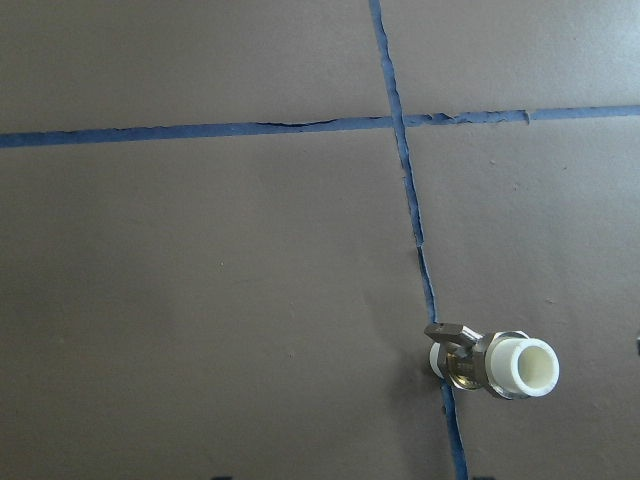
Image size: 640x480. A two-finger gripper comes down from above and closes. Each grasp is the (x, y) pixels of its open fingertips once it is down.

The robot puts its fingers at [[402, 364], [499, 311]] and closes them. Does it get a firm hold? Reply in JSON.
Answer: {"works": false, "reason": "slips"}

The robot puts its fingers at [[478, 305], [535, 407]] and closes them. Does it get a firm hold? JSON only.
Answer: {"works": true}

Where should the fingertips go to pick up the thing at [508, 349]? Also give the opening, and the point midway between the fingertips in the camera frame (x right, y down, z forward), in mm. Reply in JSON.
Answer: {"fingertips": [[448, 392], [543, 330]], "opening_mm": 81, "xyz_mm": [113, 75, 295]}

